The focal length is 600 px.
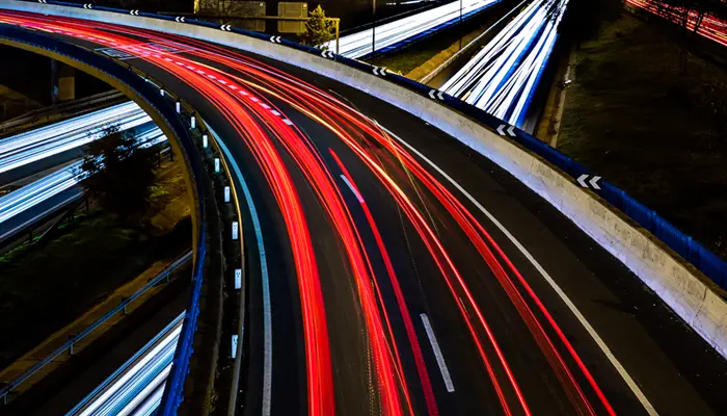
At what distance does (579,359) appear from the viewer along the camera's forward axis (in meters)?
11.8

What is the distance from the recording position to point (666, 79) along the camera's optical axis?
141 ft

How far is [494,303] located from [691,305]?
4.10m

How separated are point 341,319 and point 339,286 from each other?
4.89ft

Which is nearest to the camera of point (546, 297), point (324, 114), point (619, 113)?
point (546, 297)

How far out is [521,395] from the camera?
35.4 ft

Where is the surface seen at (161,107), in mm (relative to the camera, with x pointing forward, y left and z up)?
(26078, 8721, 4327)

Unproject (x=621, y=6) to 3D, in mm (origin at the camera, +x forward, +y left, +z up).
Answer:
(64562, -27584, 21479)

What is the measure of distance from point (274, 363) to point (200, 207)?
7020 mm

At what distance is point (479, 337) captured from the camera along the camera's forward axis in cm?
1255

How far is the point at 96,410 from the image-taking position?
686 inches

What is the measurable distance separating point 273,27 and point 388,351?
5975cm

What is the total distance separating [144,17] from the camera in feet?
176

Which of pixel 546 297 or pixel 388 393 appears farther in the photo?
pixel 546 297

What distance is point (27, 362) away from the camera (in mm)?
22234

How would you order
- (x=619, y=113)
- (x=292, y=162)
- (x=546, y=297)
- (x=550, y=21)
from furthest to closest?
(x=550, y=21) > (x=619, y=113) > (x=292, y=162) > (x=546, y=297)

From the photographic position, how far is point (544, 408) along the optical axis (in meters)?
10.4

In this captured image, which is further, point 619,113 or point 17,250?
point 619,113

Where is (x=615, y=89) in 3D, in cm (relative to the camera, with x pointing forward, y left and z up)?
(4294, -1790, 838)

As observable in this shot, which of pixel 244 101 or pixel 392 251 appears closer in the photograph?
pixel 392 251

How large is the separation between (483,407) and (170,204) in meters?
29.9

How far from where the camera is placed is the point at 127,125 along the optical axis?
4300cm

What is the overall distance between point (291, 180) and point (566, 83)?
2941 centimetres
